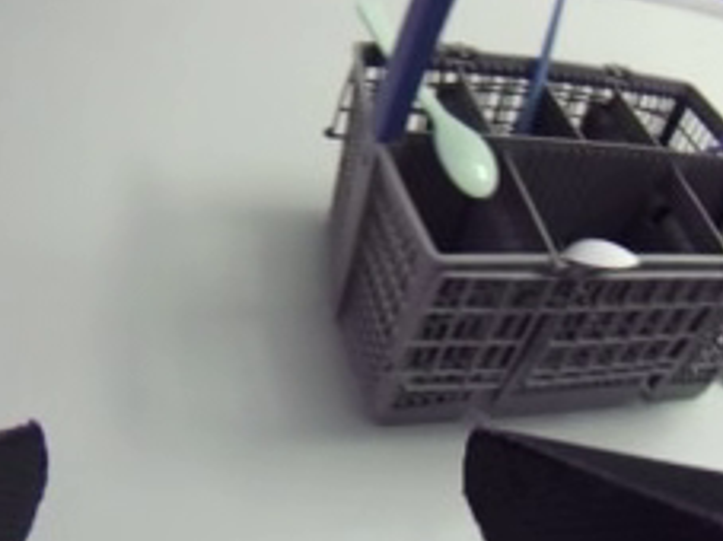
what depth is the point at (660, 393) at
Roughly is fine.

It's roughly 37 cm from the lens.

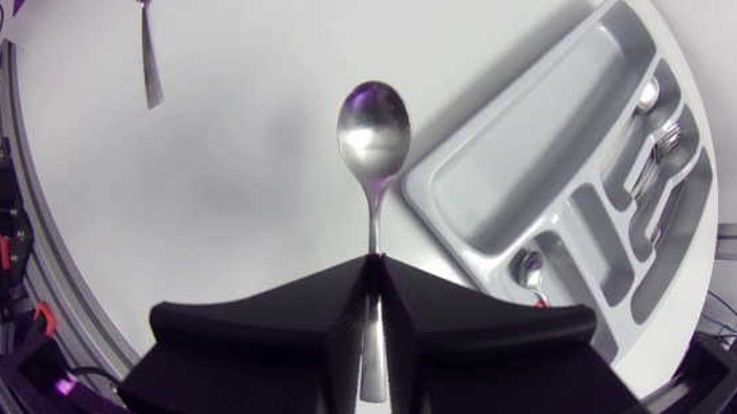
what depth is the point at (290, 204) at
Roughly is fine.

It's roughly 22 cm from the lens.

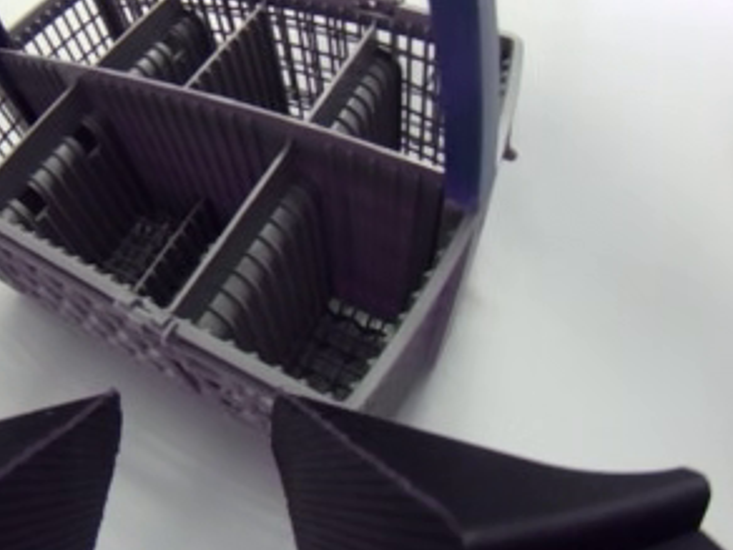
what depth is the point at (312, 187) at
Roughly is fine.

It's roughly 19 cm from the lens.

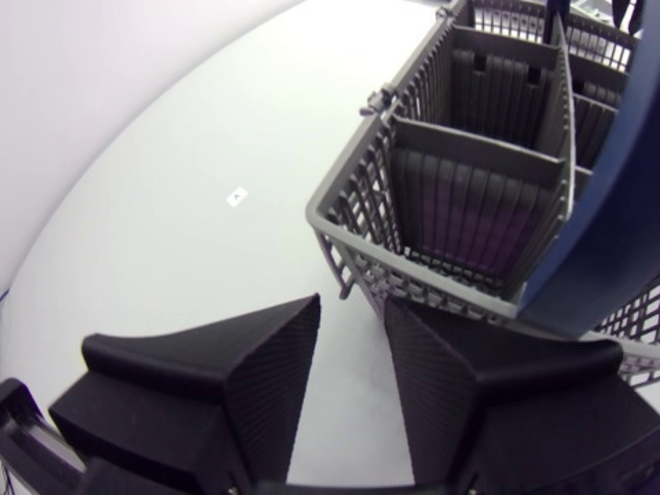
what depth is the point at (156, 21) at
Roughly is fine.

It's roughly 37 cm from the lens.

